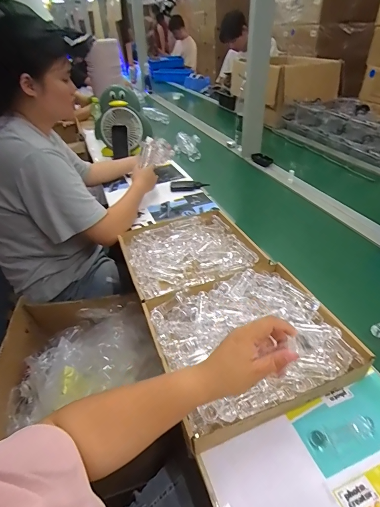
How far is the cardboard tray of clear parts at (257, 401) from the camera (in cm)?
55.6
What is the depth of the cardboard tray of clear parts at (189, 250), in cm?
76.4
